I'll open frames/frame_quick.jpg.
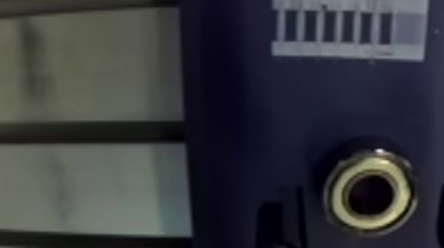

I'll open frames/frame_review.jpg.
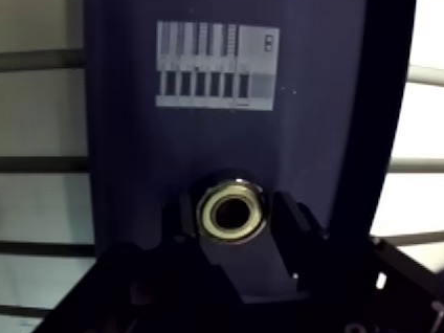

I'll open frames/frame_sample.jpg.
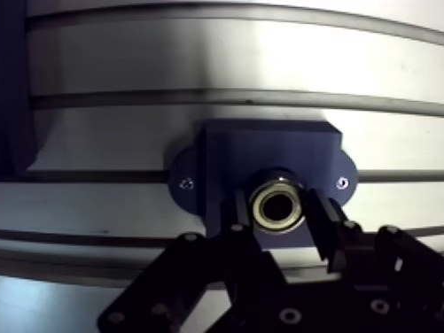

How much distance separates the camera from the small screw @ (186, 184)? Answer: 20cm
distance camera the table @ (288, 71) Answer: 19cm
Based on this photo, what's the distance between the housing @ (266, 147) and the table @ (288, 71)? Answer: 5cm
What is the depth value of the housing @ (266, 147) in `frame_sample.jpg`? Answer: 18cm
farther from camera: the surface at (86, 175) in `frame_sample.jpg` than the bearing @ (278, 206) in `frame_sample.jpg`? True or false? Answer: true
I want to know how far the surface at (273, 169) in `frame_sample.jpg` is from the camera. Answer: 18cm
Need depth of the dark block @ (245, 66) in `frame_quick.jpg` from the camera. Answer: 18cm
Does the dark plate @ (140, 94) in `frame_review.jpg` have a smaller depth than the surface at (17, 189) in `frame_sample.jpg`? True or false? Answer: true
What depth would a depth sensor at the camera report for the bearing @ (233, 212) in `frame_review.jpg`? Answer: 18cm
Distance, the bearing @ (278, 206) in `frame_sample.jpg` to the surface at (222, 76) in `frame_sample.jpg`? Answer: 8cm
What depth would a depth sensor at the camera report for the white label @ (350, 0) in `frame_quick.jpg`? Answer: 17cm
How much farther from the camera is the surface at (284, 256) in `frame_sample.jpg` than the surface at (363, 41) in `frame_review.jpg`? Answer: 7cm
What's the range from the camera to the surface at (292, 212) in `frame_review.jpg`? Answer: 16cm
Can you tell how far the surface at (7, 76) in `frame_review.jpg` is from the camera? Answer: 15cm
